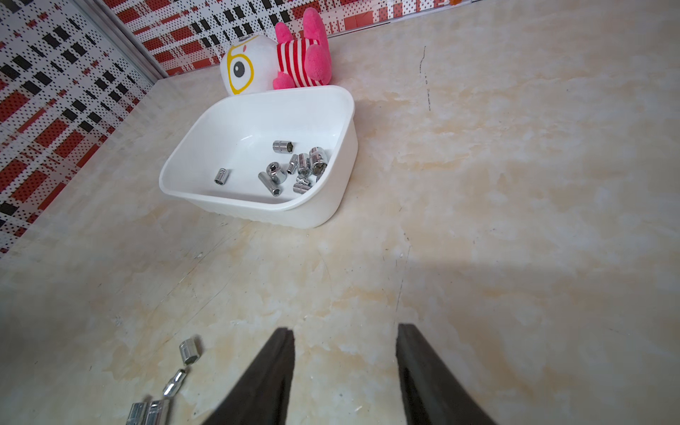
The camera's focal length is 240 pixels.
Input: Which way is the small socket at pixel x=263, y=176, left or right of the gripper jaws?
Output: left
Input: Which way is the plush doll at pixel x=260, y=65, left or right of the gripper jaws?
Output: left
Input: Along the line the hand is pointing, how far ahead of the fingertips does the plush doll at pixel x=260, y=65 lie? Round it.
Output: approx. 37 centimetres
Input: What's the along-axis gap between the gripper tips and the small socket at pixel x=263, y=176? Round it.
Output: approx. 25 centimetres
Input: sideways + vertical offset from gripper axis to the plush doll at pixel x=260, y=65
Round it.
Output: left 13 centimetres; up 11 centimetres
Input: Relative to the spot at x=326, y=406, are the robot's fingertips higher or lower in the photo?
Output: higher
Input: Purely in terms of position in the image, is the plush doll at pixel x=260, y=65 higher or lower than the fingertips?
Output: higher
